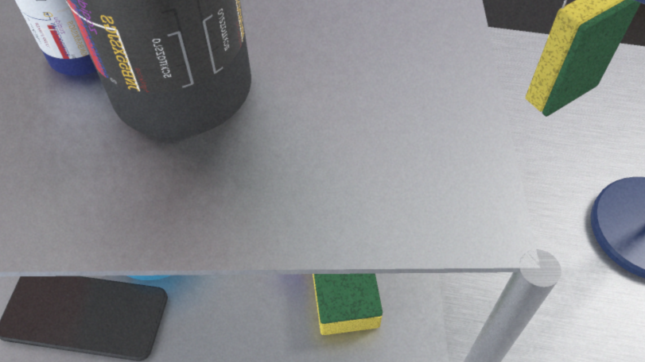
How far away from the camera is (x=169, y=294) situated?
608 millimetres

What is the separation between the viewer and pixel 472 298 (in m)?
0.61

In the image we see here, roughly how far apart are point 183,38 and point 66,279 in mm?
384

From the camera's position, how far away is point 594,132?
0.72 meters

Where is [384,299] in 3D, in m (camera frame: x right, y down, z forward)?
(0.059, 0.114, 0.602)

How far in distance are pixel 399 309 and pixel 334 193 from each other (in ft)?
0.93

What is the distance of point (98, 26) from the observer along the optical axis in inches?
11.99

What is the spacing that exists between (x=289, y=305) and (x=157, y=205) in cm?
28.3

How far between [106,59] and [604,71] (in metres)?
0.45

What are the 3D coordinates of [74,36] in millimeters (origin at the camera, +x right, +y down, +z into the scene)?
(-147, -86, 374)

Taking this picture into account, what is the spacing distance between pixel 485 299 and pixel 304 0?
34.0cm

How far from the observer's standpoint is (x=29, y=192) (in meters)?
0.35

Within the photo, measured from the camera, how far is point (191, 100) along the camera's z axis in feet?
1.14

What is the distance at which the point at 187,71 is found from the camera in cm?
33.0

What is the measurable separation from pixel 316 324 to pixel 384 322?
0.210 feet

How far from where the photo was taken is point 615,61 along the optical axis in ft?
2.56

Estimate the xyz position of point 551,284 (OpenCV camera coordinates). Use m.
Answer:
(0.115, 0.052, 0.316)

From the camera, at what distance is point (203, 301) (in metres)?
0.60

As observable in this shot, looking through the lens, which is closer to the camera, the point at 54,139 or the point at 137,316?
the point at 54,139
